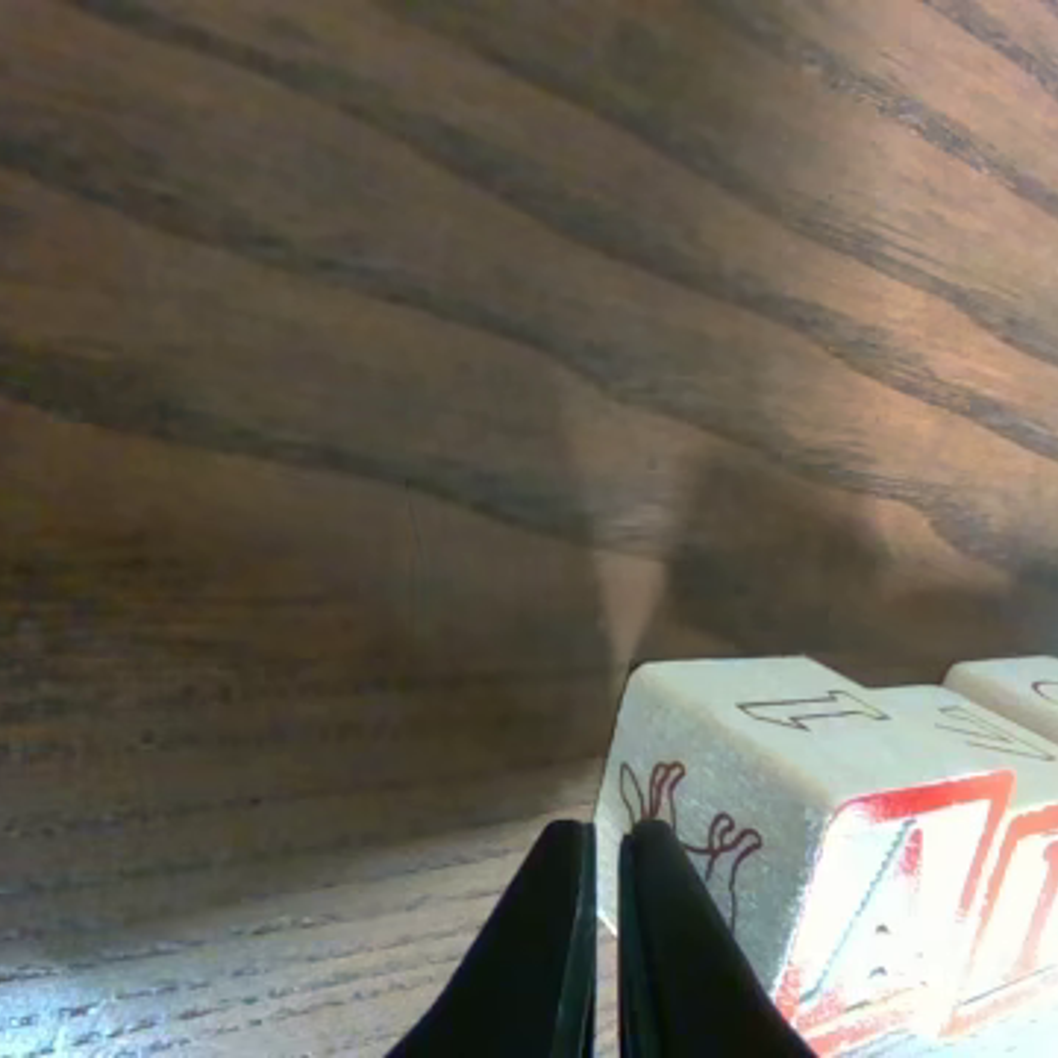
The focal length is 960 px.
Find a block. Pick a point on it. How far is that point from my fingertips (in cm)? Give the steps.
Where the fingertips would meet: pixel (591, 868), depth ≈ 9.5 cm
Block: pixel (833, 809), depth ≈ 8.3 cm
Ahead = object depth − fingertip depth = 8.3 − 9.5 = -1.2 cm
Right of the fingertips ≈ 2.1 cm
Down from the fingertips ≈ -0.9 cm
Straight-line distance = √(ahead² + right² + down²) = √((-1.2)² + 2.1² + (-0.9)²) = 2.6 cm
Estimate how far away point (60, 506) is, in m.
0.068
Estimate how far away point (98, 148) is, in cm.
6.3
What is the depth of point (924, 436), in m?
0.123
